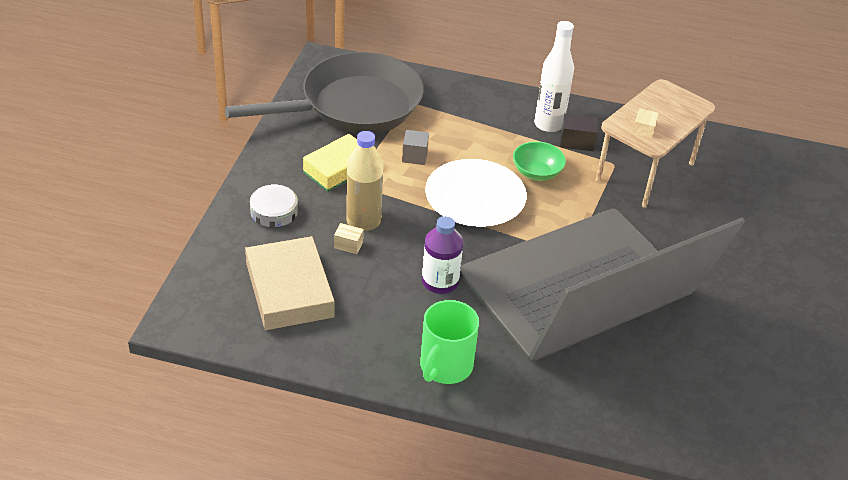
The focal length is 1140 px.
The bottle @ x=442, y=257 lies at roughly 1.88m from the camera.
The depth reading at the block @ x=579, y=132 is 2.21m.
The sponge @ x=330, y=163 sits 2.11m from the camera.
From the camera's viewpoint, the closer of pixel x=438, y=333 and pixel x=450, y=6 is pixel x=438, y=333.
